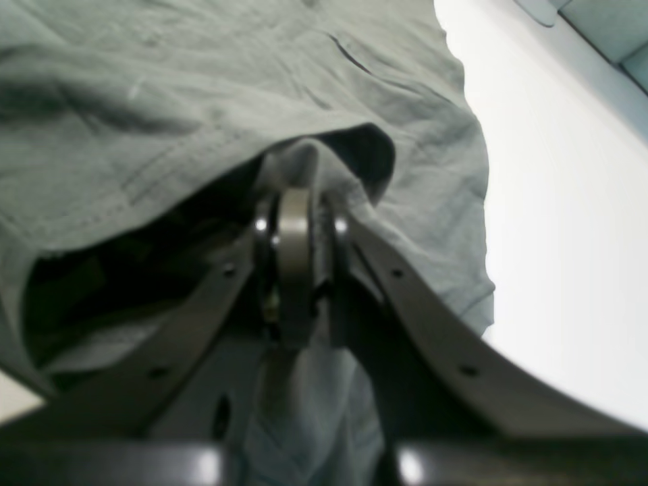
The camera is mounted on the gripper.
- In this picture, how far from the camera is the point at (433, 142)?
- 26.5 cm
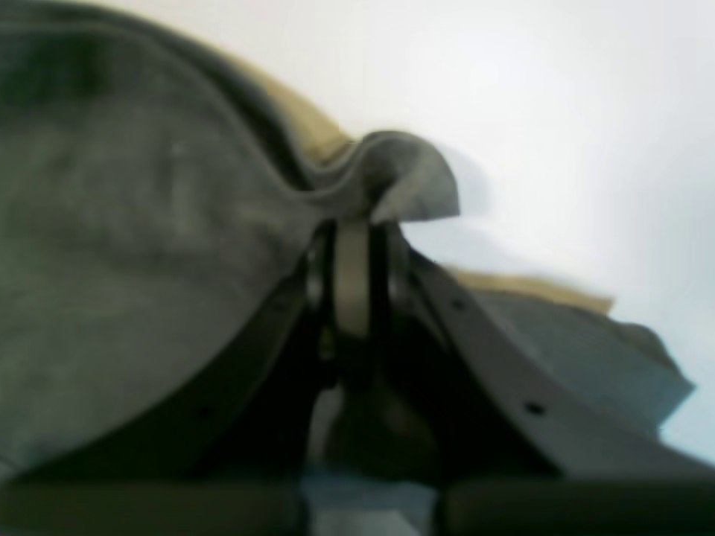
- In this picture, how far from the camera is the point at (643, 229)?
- 11.9 cm
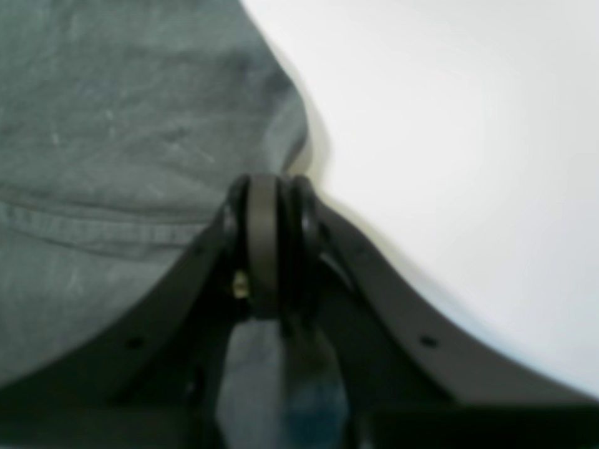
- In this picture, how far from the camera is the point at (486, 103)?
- 11.6 cm
